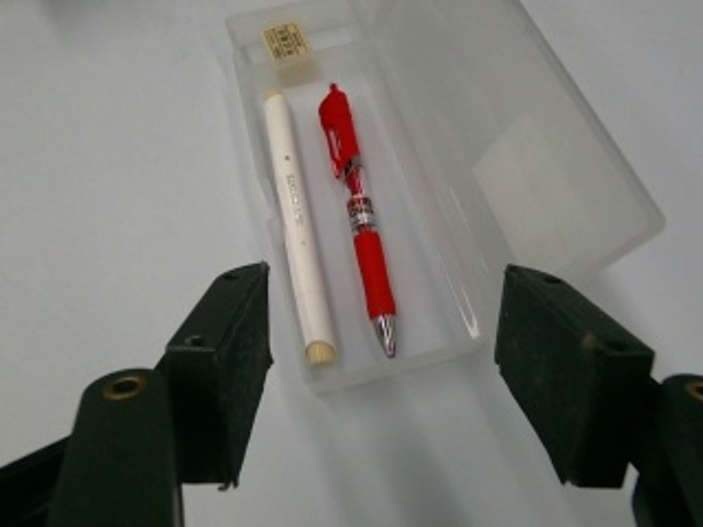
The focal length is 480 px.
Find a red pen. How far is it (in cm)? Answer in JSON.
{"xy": [332, 108], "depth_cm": 24.1}
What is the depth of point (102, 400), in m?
0.065
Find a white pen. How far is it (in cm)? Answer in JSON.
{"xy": [308, 279], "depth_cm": 20.2}
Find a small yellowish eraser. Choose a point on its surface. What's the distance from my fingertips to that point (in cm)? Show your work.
Where the fingertips would meet: pixel (375, 291), depth ≈ 11.2 cm
Small yellowish eraser: pixel (284, 38), depth ≈ 26.2 cm
Forward = object depth - fingertip depth = 26.2 - 11.2 = 15.0 cm
Right of the fingertips ≈ -3.8 cm
Down from the fingertips ≈ -13.1 cm
Straight-line distance = √(forward² + right² + down²) = √(15.0² + (-3.8)² + (-13.1)²) = 20.3 cm
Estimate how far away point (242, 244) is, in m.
0.221
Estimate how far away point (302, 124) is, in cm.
25.2
